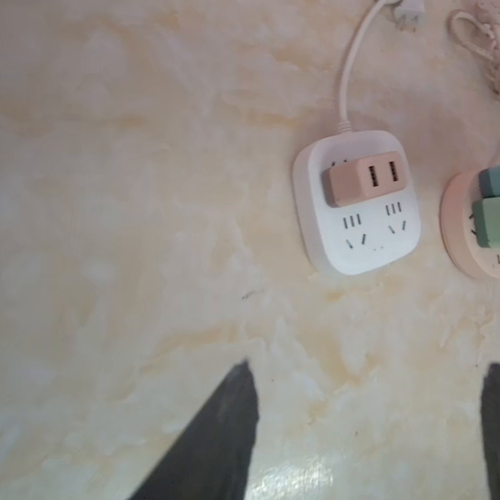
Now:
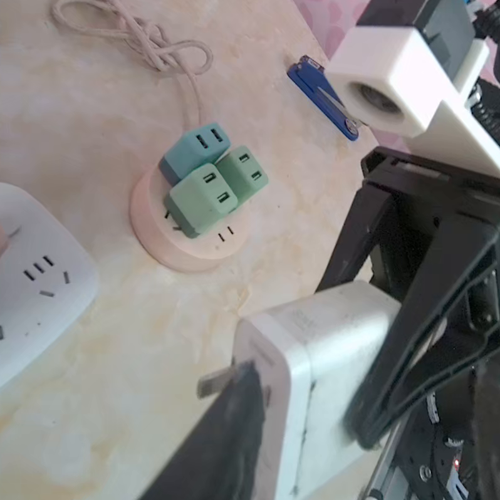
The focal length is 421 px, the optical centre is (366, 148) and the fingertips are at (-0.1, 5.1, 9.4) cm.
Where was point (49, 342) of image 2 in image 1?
[381, 264]
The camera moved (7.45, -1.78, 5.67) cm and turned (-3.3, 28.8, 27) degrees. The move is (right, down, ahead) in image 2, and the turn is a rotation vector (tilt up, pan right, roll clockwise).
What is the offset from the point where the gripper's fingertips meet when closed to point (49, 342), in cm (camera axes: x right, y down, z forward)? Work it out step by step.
In image 1: (381, 264)
Lens distortion: small
Corrected for the turn = (381, 264) rotated by (3.3, -28.8, -27) degrees = (217, 278)
Shift in x = 217 − 49 = 168 px
Pixels from centre = 217 − 366 = -149 px
Depth = (focal length × move right − pixels from centre × move ahead) / shift = (421 × 7.45 − (-149) × 5.67) / 168 = (3136.45 − (-844.83)) / 168 = 3981.28 / 168 = 23.7 cm
Right of the camera ≈ -17.8 cm
Down from the camera ≈ 10.2 cm
Offset = (right, down, depth) − fingertips = (-17.8, 10.2, 23.7) − (-0.1, 5.1, 9.4) = (-17.7, 5.1, 14.3) cm
If I closed now, would that point be between the fingertips? no
